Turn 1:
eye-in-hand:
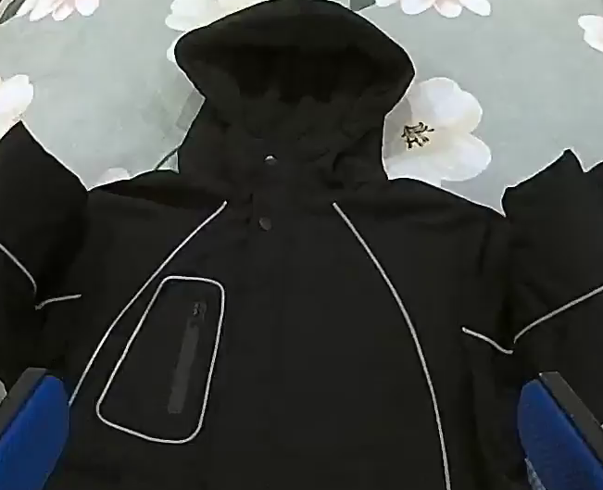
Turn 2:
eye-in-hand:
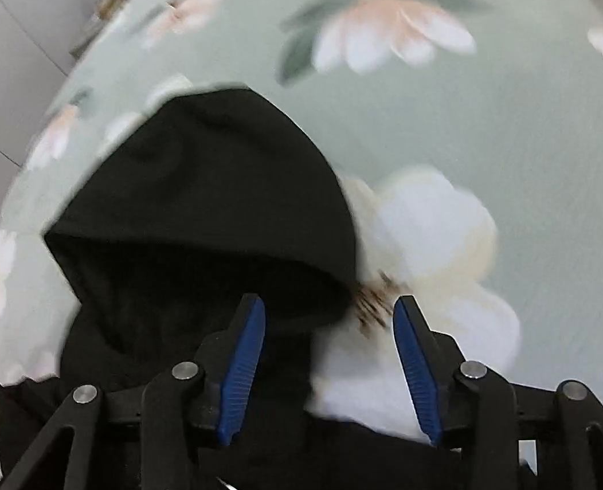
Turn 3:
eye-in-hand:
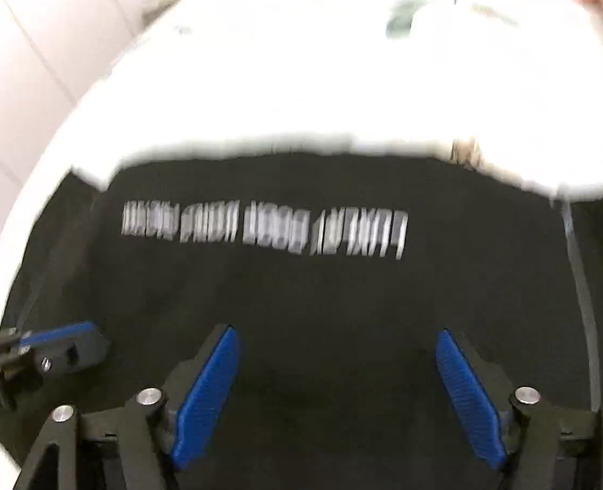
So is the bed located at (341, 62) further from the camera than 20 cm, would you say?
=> Yes.
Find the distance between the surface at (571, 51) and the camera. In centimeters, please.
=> 28.6 cm.
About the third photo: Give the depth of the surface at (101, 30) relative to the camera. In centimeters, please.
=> 100.9 cm.
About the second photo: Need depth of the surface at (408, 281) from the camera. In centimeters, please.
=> 19.5 cm.
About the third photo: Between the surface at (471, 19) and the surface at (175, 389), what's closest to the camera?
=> The surface at (175, 389).
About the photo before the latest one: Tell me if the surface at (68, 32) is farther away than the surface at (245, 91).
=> Yes.
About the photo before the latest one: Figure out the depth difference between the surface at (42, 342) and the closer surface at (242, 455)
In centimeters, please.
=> 12.5 cm.
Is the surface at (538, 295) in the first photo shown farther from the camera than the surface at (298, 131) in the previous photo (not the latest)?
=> Yes.
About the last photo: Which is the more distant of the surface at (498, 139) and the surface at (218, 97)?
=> The surface at (218, 97).
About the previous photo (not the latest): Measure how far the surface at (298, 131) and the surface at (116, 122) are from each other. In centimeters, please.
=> 32.3 cm.
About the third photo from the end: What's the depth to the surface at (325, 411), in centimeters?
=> 50.6 cm.
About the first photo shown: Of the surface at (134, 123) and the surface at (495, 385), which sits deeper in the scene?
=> The surface at (134, 123).
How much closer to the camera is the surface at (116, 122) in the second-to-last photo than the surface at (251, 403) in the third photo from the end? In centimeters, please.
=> 10.4 cm.
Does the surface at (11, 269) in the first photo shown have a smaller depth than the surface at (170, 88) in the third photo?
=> No.
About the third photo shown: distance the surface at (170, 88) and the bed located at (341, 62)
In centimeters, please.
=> 25.1 cm.
